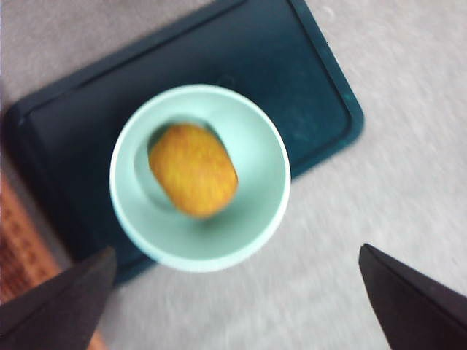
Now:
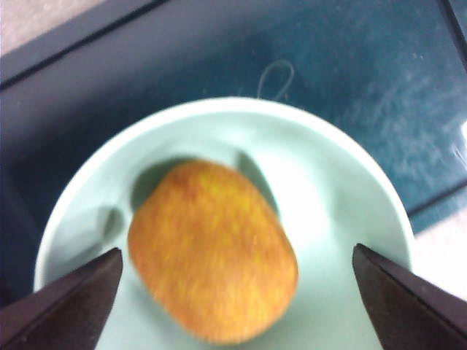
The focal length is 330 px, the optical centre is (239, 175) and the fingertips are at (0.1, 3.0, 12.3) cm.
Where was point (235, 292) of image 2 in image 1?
[205, 182]
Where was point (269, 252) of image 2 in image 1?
[221, 163]
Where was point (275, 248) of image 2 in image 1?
[225, 163]
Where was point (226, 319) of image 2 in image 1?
[200, 195]
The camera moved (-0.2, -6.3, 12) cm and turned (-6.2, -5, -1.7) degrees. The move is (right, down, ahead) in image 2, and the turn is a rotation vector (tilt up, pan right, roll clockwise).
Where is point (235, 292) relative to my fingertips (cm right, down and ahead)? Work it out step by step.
In image 1: (205, 182)
Lens distortion: small
With the camera's turn undone = (205, 182) rotated by (6.2, 5, 1.7) degrees = (234, 146)
Disparity in y = 146 - 292 = -146 px
Pixels from centre = 146 - 175 = -29 px
Depth = (focal length * move down - pixels from centre * move ahead) / disparity = (330 * (-6.3) - (-29) * 12) / (-146) = (-2079 - (-348)) / (-146) = -1731 / (-146) = 11.9 cm
Right of the camera = (x - centre x) * depth / focal length = (235 - 239) * 11.9 / 330 = -0.1 cm
Down from the camera = (y - centre y) * depth / focal length = (292 - 175) * 11.9 / 330 = 4.2 cm
From the fingertips = (right, down, depth) - fingertips = (-0.1, 4.2, 11.9) - (0.1, 3.0, 12.3) = (-0.2, 1.2, -0.4) cm
Would the fingertips close on that exact spot? yes
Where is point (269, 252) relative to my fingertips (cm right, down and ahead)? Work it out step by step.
In image 1: (221, 163)
Lens distortion: small
With the camera's turn undone = (221, 163) rotated by (6.2, 5, 1.7) degrees = (251, 127)
Disparity in y = 127 - 252 = -125 px
Pixels from centre = 127 - 175 = -48 px
Depth = (focal length * move down - pixels from centre * move ahead) / disparity = (330 * (-6.3) - (-48) * 12) / (-125) = (-2079 - (-576)) / (-125) = -1503 / (-125) = 12.0 cm
Right of the camera = (x - centre x) * depth / focal length = (269 - 239) * 12.0 / 330 = 1.1 cm
Down from the camera = (y - centre y) * depth / focal length = (252 - 175) * 12.0 / 330 = 2.8 cm
From the fingertips = (right, down, depth) - fingertips = (1.1, 2.8, 12.0) - (0.1, 3.0, 12.3) = (1.0, -0.2, -0.3) cm
Would the fingertips close on that exact spot? yes
